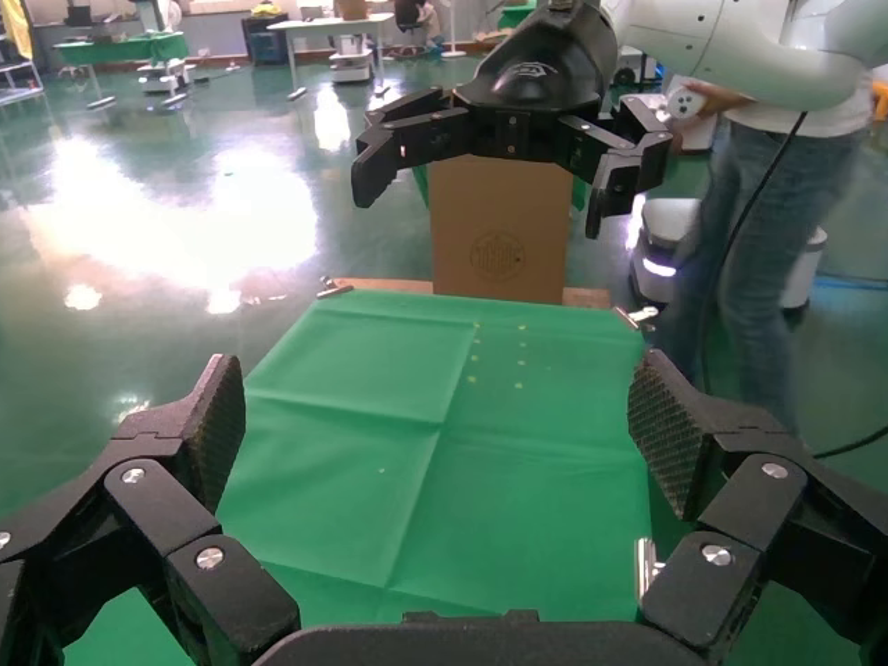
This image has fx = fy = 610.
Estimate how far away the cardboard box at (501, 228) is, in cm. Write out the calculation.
True size ~ 41.0 cm
Endpoints: (431, 222), (568, 234)
Size in pixels = sqrt((568 - 431)**2 + (234 - 222)**2) = 138 px
Distance from the camera = focal length * true size / size in pixels = 610 * 41.0 / 138 = 181.2 cm
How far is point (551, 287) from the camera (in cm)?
190.8
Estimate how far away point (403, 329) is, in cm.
106.3
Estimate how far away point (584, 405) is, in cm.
89.6
